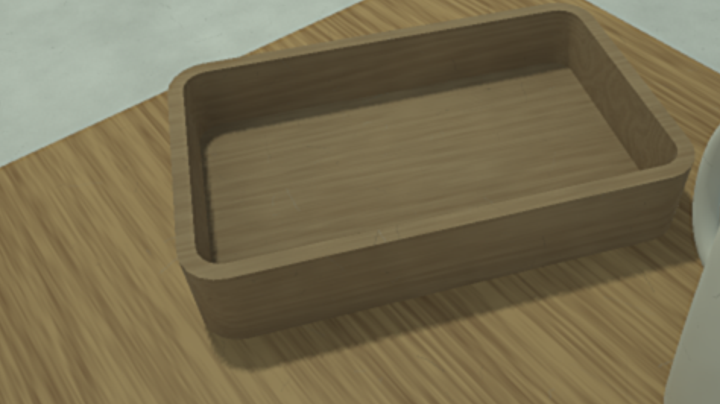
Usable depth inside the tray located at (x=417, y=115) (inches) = 1.3
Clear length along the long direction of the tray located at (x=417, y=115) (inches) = 7.6
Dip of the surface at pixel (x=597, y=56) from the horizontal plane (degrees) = 89
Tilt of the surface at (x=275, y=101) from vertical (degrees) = 0
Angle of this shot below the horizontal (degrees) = 48
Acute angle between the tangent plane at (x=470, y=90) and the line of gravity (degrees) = 90
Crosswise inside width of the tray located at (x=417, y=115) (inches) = 4.4
